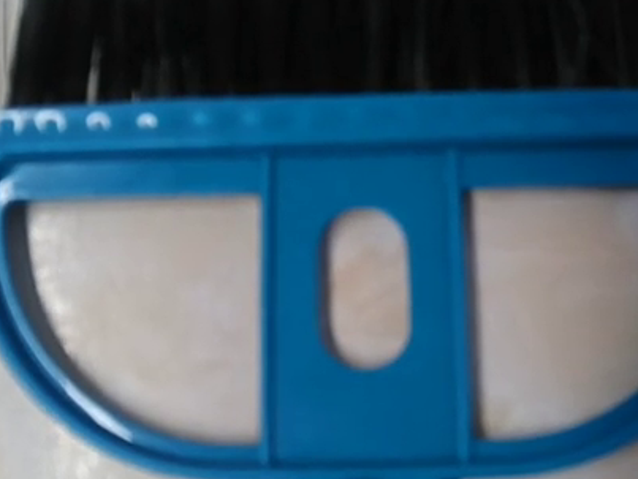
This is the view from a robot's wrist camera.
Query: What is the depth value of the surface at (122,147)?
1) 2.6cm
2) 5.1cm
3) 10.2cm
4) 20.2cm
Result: 3)
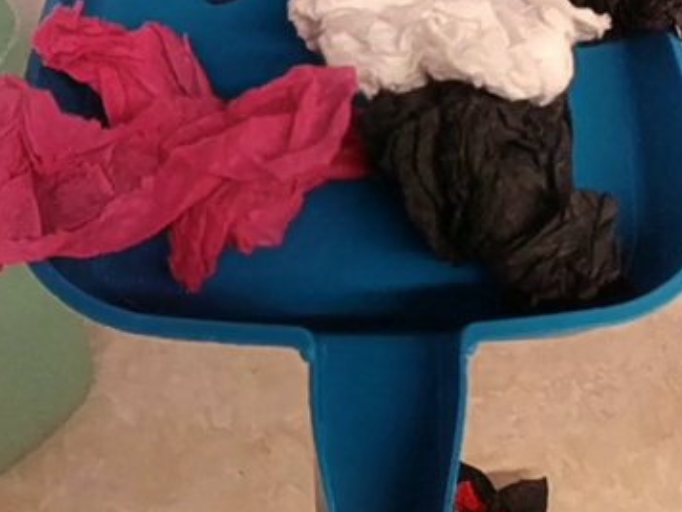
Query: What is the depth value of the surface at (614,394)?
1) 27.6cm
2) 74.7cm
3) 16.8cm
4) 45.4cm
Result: 4)
